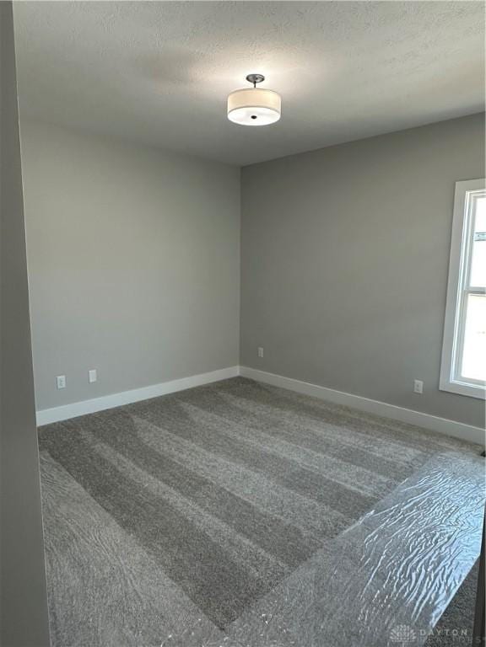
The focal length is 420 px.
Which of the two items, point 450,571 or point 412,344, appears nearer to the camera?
point 450,571

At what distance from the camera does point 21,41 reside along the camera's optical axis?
2.10 metres

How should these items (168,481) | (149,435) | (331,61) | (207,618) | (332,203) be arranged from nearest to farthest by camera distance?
(207,618) → (331,61) → (168,481) → (149,435) → (332,203)

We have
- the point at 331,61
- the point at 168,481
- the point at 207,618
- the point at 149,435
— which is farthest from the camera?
the point at 149,435

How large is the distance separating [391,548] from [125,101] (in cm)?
322

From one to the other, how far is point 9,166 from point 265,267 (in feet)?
13.4

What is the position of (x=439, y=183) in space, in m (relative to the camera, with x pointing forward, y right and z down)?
(3.41, 1.61, -1.15)

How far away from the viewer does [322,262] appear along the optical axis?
430 centimetres

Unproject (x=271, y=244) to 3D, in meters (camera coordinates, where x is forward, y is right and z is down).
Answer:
(4.75, 0.32, -0.90)

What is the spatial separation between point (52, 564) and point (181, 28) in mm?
2628

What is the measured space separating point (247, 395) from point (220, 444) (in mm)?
1249

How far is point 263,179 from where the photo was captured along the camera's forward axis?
4746 mm

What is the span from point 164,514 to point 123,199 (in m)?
2.88

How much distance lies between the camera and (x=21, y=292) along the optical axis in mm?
874

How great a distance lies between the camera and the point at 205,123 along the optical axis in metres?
3.36

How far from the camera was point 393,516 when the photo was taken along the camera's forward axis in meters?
2.39

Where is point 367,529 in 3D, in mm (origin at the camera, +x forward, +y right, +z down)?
(2277, 680, 1127)

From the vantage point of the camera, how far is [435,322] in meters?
3.55

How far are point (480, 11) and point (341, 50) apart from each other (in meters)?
0.64

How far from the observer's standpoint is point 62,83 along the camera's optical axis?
8.62 ft

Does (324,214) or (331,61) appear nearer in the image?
(331,61)

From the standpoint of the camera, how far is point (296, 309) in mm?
4609

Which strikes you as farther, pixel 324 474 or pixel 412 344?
pixel 412 344
